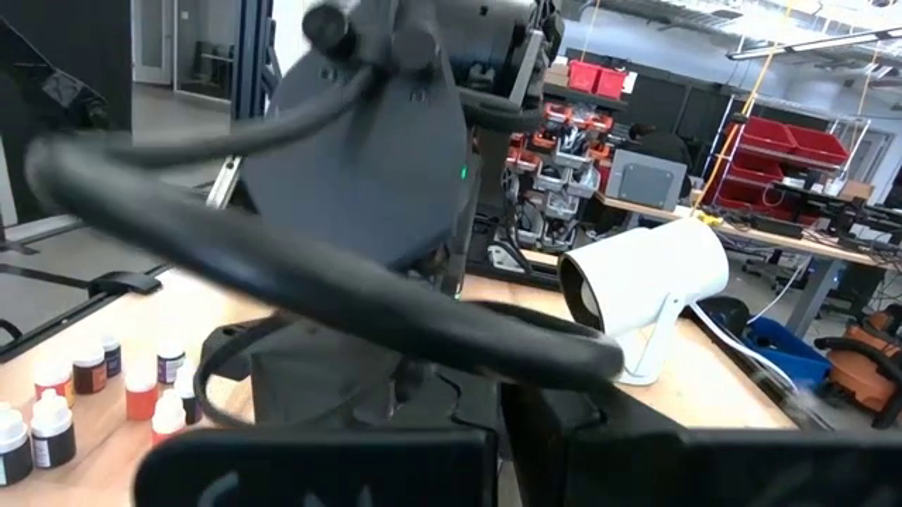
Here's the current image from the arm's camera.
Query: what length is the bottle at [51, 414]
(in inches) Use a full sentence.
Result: At full length, the bottle at [51, 414] measures close to 1.8 inches.
